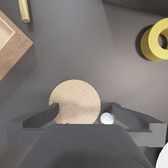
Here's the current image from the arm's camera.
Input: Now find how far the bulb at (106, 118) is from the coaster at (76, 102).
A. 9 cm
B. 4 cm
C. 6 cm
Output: C
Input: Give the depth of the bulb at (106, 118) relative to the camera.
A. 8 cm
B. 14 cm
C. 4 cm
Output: B
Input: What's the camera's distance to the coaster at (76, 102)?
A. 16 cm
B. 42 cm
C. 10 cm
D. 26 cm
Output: A
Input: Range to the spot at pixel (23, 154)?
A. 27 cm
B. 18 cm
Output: B
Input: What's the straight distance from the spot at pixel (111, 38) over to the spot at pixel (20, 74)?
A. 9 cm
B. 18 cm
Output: B
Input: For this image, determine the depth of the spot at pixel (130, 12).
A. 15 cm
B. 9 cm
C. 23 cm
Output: A
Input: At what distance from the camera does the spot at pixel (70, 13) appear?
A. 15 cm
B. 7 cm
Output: A
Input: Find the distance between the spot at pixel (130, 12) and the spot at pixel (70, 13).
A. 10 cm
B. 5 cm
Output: A
